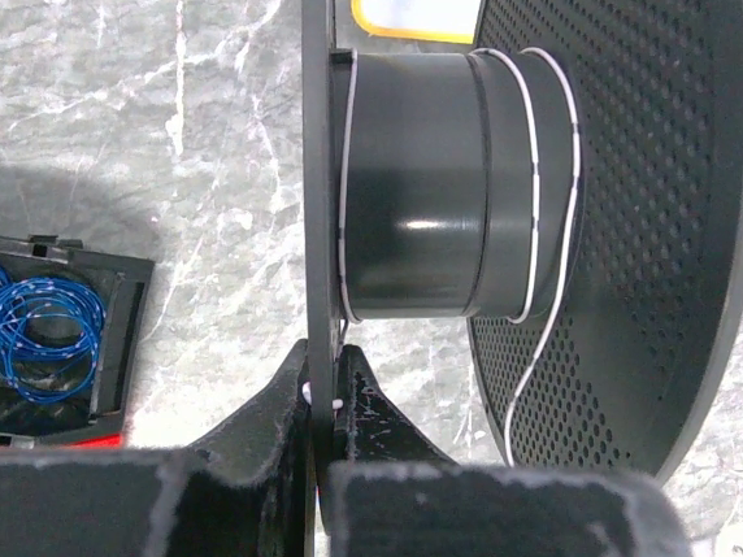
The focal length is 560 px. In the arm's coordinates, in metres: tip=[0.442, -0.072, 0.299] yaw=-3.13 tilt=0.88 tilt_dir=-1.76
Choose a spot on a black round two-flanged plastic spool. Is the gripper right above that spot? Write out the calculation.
Black round two-flanged plastic spool: at (651, 35)
Going straight down, the gripper lands at: (260, 297)
Offset right in the picture ≈ 0.054 m
Offset up in the picture ≈ 0.069 m
Picture right, in the arm's axes = (cos(yaw), sin(yaw)) = (cos(-3.13), sin(-3.13)) = (-1.000, -0.012)
Picture up, in the arm's axes = (-sin(yaw), cos(yaw)) = (0.012, -1.000)
Move = offset right · picture right + offset up · picture up = 0.054 · (-1.000, -0.012) + 0.069 · (0.012, -1.000) = (-0.053, -0.070) m
Goal = tip + move = (0.442, -0.072) + (-0.053, -0.070) = (0.389, -0.142) m
Length of the move = √((-0.053)² + (-0.070)²) = 0.088 m
Lined up (within 0.02 m)? 0.088 ≥ 0.02, so no
